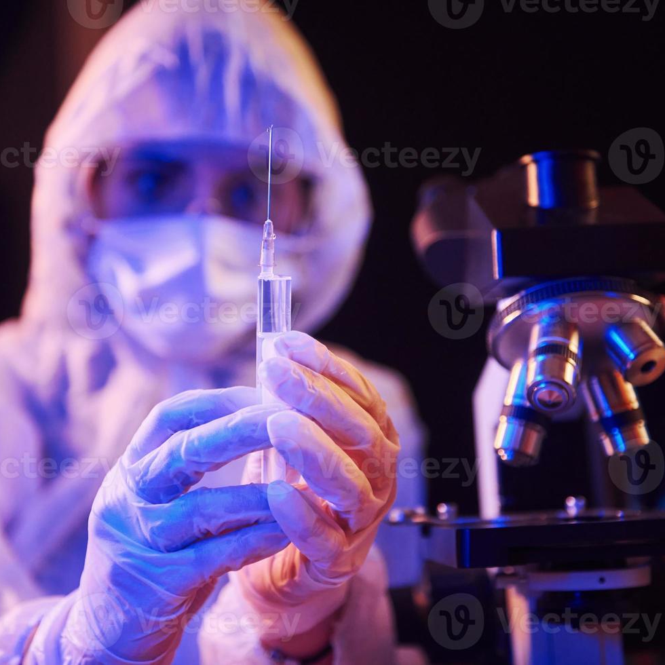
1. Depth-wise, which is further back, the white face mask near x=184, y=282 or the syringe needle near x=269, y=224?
Farther: the white face mask
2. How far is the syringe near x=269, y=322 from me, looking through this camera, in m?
The depth is 0.370 meters.
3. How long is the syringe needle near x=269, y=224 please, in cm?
About 5.9 centimeters.
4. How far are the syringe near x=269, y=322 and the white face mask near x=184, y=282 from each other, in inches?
They're about 10.3 inches apart.
